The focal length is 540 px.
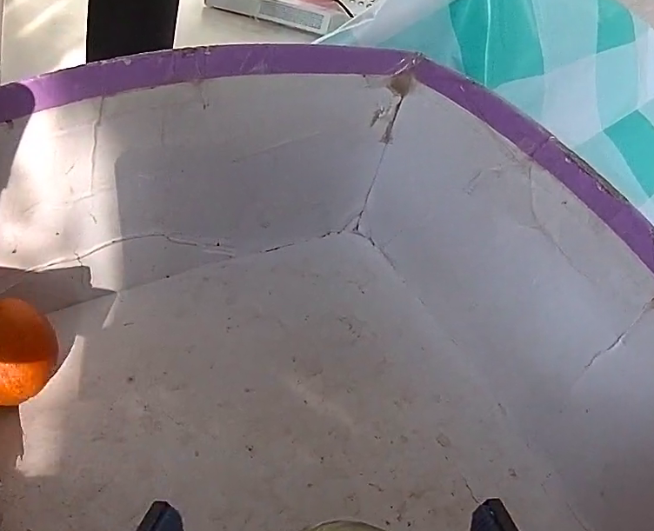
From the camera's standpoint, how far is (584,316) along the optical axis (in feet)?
0.682

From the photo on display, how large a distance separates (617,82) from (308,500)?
333mm

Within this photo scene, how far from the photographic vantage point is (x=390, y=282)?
291 mm

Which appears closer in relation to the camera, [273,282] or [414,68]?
[414,68]

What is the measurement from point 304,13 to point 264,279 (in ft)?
1.257

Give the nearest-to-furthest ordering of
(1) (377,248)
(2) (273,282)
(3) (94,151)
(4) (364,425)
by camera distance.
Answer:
(3) (94,151), (4) (364,425), (2) (273,282), (1) (377,248)

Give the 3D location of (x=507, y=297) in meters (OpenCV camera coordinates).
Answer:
(0.084, 0.013, 0.240)

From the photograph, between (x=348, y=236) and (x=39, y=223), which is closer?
(x=39, y=223)

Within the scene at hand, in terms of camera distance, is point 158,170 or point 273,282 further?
point 273,282

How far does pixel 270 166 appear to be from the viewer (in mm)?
255

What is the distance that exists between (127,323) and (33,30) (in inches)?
16.16

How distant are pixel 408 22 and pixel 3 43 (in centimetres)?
40.7

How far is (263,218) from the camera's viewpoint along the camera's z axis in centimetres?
27.5

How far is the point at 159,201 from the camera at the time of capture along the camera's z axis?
237 millimetres

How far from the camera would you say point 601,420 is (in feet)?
0.660

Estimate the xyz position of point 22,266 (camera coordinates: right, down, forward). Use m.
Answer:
(-0.135, -0.005, 0.213)

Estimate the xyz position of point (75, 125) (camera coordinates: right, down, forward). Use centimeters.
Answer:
(-9.7, -5.9, 19.1)

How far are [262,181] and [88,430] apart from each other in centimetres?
14.0

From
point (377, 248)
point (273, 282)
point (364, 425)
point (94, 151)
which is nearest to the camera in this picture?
point (94, 151)

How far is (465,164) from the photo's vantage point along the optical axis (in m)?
0.245

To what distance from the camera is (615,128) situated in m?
0.333

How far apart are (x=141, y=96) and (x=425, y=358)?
0.177 m

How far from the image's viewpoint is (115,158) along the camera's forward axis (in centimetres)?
21.1
